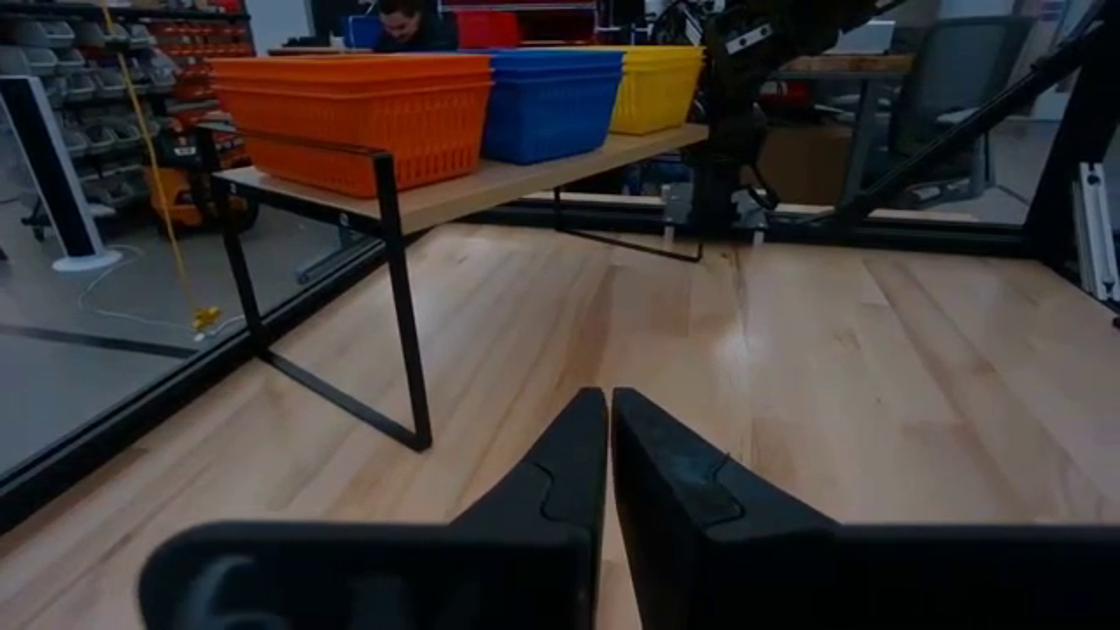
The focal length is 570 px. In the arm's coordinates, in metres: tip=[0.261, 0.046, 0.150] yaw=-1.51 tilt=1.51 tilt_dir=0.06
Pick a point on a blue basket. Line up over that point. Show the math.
Blue basket: at (553, 93)
Where the gripper would land: below the picture
Offset right in the picture ≈ -0.017 m
Offset up in the picture ≈ 0.322 m
Picture right, in the arm's axes = (cos(yaw), sin(yaw)) = (cos(-1.51), sin(-1.51)) = (0.061, -0.998)
Picture up, in the arm's axes = (-sin(yaw), cos(yaw)) = (0.998, 0.061)
Move = offset right × picture right + offset up × picture up = -0.017 × (0.061, -0.998) + 0.322 × (0.998, 0.061) = (0.320, 0.037) m
Goal = tip + move = (0.261, 0.046) + (0.320, 0.037) = (0.581, 0.083) m
Length of the move = √(0.320² + 0.037²) = 0.322 m
Lined up before moving (within 0.02 m)? 0.322 ≥ 0.02, so no
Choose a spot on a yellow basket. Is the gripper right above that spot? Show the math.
Yellow basket: at (658, 67)
Where the gripper would land: below the picture
Offset right in the picture ≈ 0.071 m
Offset up in the picture ≈ 0.435 m
Picture right, in the arm's axes = (cos(yaw), sin(yaw)) = (cos(-1.51), sin(-1.51)) = (0.061, -0.998)
Picture up, in the arm's axes = (-sin(yaw), cos(yaw)) = (0.998, 0.061)
Move = offset right × picture right + offset up × picture up = 0.071 × (0.061, -0.998) + 0.435 × (0.998, 0.061) = (0.438, -0.044) m
Goal = tip + move = (0.261, 0.046) + (0.438, -0.044) = (0.699, 0.002) m
Length of the move = √(0.438² + (-0.044)²) = 0.440 m
Lined up (within 0.02 m)? 0.440 ≥ 0.02, so no
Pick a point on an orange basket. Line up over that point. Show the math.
Orange basket: at (398, 104)
Where the gripper would land: below the picture
Offset right in the picture ≈ -0.101 m
Offset up in the picture ≈ 0.237 m
Picture right, in the arm's axes = (cos(yaw), sin(yaw)) = (cos(-1.51), sin(-1.51)) = (0.061, -0.998)
Picture up, in the arm's axes = (-sin(yaw), cos(yaw)) = (0.998, 0.061)
Move = offset right × picture right + offset up × picture up = -0.101 × (0.061, -0.998) + 0.237 × (0.998, 0.061) = (0.230, 0.115) m
Goal = tip + move = (0.261, 0.046) + (0.230, 0.115) = (0.491, 0.161) m
Length of the move = √(0.230² + 0.115²) = 0.257 m
Lined up before moving (within 0.02 m)? 0.257 ≥ 0.02, so no
